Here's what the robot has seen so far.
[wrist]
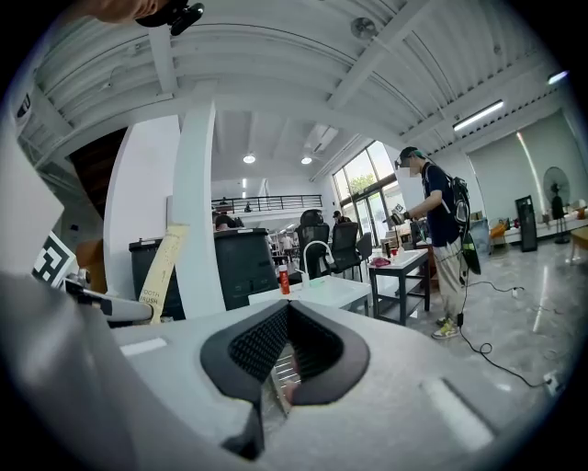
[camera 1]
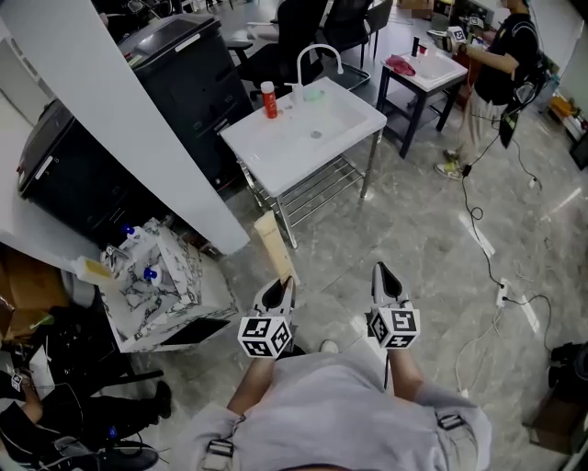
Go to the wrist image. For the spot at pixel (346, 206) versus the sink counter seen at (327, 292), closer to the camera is the sink counter seen at (327, 292).
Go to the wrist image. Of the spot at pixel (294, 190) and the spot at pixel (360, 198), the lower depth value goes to the spot at pixel (360, 198).
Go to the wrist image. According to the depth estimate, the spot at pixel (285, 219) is 21.3ft from the camera.
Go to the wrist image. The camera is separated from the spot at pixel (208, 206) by 2.8ft.
